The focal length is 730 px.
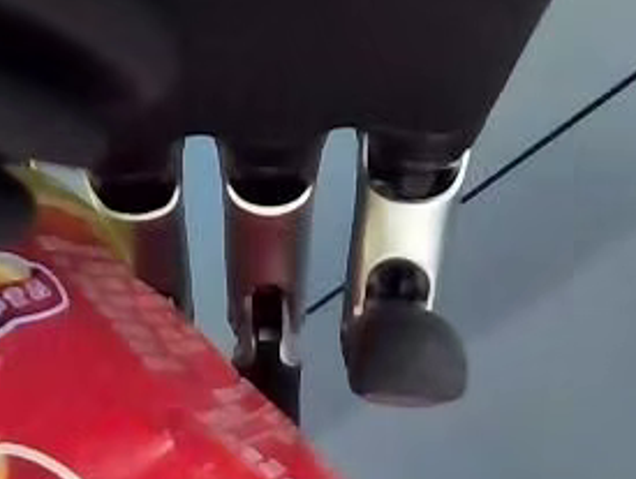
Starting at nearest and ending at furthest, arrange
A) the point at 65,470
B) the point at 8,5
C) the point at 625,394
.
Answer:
the point at 8,5
the point at 65,470
the point at 625,394

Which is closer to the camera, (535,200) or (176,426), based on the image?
(176,426)

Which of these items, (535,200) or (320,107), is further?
(535,200)

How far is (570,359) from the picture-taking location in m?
0.269

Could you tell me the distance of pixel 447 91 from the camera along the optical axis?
3.87 inches

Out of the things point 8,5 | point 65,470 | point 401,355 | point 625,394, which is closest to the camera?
point 8,5

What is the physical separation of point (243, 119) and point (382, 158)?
0.033 metres

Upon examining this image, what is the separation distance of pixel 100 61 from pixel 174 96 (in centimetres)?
1.8

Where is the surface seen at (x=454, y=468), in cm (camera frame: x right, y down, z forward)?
(5.3, 8.8, 27.7)

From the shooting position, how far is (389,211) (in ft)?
0.423

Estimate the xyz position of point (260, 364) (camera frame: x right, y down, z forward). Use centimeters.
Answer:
(-1.3, 2.7, 15.9)

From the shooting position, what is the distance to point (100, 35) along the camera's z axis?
6.5 cm

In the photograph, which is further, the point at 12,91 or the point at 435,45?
the point at 435,45

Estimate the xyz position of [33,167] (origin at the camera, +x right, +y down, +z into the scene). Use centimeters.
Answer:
(-4.5, -1.1, 11.6)

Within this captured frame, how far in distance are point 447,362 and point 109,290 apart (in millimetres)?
56

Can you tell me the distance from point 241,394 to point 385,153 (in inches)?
1.80

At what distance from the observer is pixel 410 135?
0.366 feet

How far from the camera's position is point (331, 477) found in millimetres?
91

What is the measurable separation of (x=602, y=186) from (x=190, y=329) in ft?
0.679

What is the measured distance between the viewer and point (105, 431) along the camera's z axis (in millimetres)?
84

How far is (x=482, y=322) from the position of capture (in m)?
0.278

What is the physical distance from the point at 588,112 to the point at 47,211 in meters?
0.221

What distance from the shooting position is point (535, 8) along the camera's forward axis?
0.086 metres
